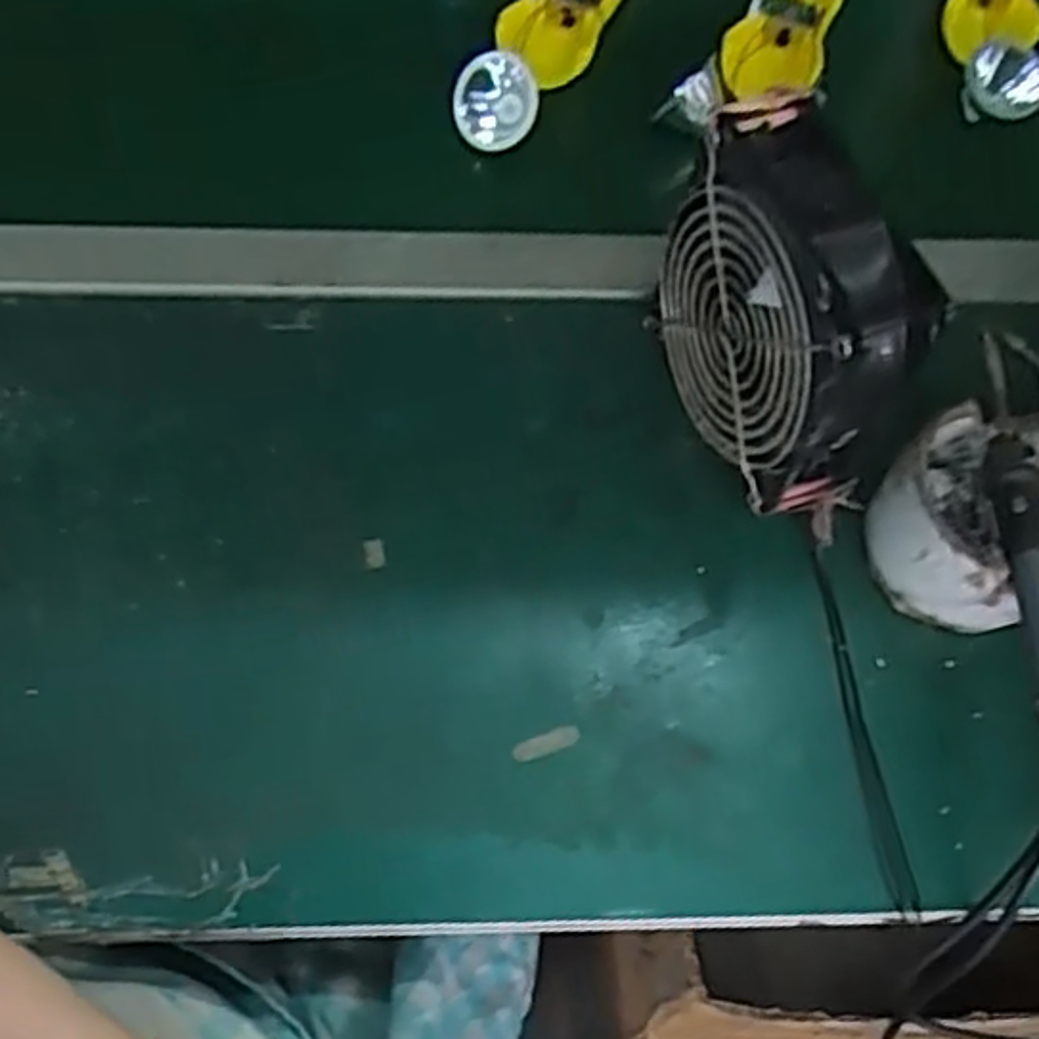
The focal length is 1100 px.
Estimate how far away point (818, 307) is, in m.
0.424
